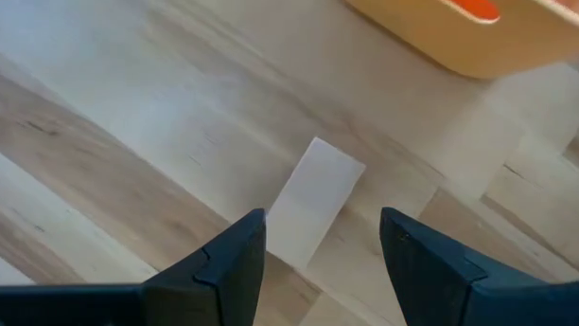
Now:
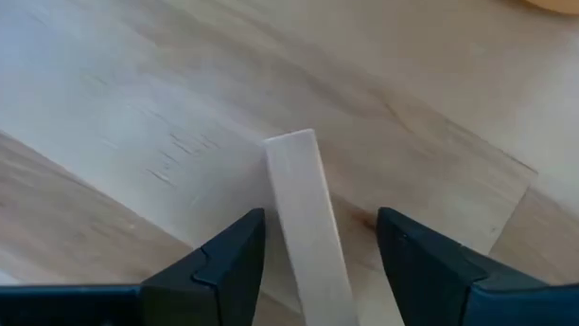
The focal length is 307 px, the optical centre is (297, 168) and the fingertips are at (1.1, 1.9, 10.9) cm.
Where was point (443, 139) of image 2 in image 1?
[385, 150]
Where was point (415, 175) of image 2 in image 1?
[366, 173]
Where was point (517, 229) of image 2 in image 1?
[430, 214]
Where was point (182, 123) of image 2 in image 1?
[209, 123]
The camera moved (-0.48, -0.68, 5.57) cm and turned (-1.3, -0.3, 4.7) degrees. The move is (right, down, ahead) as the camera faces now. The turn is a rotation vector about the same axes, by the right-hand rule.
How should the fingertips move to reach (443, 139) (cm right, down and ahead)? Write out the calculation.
Match in image 1: (385, 150)
Lens distortion: small
Corrected for the turn = (385, 150) rotated by (1.3, 0.3, -4.7) degrees = (385, 136)
Disparity in x = 385 - 443 = -58 px
Pixels from centre = 385 - 297 = 88 px
Depth = (focal length × move right - pixels from centre × move ahead) / disparity = (307 × (-0.48) - 88 × 5.57) / (-58) = (-147.36 - 490.16) / (-58) = -637.52 / (-58) = 11.0 cm
Right of the camera = (x - centre x) × depth / focal length = (443 - 297) × 11.0 / 307 = 5.2 cm
Down from the camera = (y - centre y) × depth / focal length = (139 - 168) × 11.0 / 307 = -1.0 cm
From the fingertips = (right, down, depth) - fingertips = (5.2, -1.0, 11.0) - (1.1, 1.9, 10.9) = (4.1, -2.9, 0.1) cm
Would the fingertips close on that exact spot? no
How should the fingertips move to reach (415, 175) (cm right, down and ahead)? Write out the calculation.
Match in image 1: (366, 173)
Lens distortion: small
Corrected for the turn = (366, 173) rotated by (1.3, 0.3, -4.7) degrees = (368, 160)
Disparity in x = 368 - 415 = -47 px
Pixels from centre = 368 - 297 = 71 px
Depth = (focal length × move right - pixels from centre × move ahead) / disparity = (307 × (-0.48) - 71 × 5.57) / (-47) = (-147.36 - 395.47) / (-47) = -542.83 / (-47) = 11.5 cm
Right of the camera = (x - centre x) × depth / focal length = (415 - 297) × 11.5 / 307 = 4.4 cm
Down from the camera = (y - centre y) × depth / focal length = (175 - 168) × 11.5 / 307 = 0.3 cm
From the fingertips = (right, down, depth) - fingertips = (4.4, 0.3, 11.5) - (1.1, 1.9, 10.9) = (3.3, -1.6, 0.6) cm
Would the fingertips close on that exact spot? maybe
